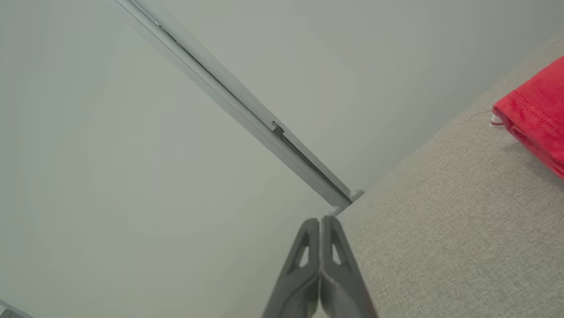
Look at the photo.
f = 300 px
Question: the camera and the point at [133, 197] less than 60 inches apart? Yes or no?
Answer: yes

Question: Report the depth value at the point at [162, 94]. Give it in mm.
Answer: about 714 millimeters

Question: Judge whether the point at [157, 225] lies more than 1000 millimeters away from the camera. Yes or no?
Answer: no

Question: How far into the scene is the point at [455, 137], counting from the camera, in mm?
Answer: about 335 millimeters

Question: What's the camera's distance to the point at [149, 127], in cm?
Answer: about 74.1 centimeters

